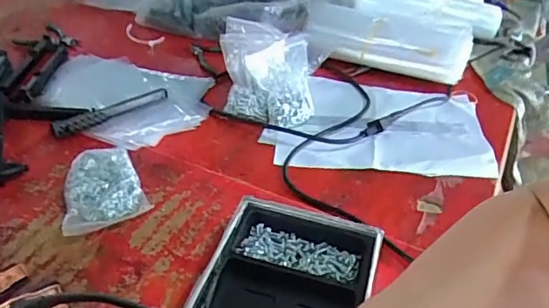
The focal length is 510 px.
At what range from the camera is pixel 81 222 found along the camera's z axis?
21.90 inches

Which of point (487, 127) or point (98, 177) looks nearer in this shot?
point (98, 177)

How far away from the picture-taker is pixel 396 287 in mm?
329

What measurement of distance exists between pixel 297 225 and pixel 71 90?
1.414ft

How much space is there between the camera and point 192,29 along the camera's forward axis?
3.000 ft

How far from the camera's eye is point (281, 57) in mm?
733

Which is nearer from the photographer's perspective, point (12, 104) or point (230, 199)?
point (230, 199)

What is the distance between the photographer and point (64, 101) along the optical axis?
0.74 meters

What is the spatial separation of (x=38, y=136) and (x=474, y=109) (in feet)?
2.09

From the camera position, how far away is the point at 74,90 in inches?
29.97

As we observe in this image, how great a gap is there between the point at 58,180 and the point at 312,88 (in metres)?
0.40

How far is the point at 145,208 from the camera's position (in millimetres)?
584

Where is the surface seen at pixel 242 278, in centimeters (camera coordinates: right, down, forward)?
(-3.1, 12.3, 49.8)

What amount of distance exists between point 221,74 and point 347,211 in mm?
336

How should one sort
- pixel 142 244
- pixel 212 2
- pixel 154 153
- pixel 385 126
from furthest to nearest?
1. pixel 212 2
2. pixel 385 126
3. pixel 154 153
4. pixel 142 244

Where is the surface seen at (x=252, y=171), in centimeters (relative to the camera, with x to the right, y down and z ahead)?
(-2.9, 2.3, 66.2)

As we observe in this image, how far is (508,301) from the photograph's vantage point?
33.3 cm

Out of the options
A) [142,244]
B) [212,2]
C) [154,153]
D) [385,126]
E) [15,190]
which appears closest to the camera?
[142,244]

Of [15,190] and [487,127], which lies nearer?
[15,190]

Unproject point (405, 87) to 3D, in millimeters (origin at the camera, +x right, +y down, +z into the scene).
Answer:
(221, -113, 856)

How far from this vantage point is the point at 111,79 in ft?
2.62

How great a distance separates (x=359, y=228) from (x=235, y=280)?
0.14m

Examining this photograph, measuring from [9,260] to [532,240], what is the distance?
0.49 meters
